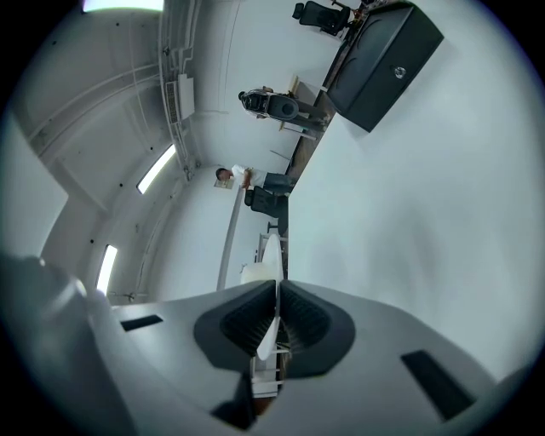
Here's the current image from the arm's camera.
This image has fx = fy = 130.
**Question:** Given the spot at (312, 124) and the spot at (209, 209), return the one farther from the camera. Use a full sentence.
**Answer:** Looking at the spot at (312, 124) and the spot at (209, 209), the one further back is the spot at (209, 209).

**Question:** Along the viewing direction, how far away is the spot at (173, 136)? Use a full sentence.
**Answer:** Looking through the camera, the spot at (173, 136) is about 6.6 feet away.

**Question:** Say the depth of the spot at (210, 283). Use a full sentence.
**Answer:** From the lens, the spot at (210, 283) is about 7.7 feet away.

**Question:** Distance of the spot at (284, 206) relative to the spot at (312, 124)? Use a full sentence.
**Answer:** A string stretched from the spot at (312, 124) to the spot at (284, 206) would measure 4.5 feet.

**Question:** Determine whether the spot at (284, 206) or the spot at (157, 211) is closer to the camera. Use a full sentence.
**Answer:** Depth-wise, of the spot at (284, 206) and the spot at (157, 211), the nearer is the spot at (284, 206).

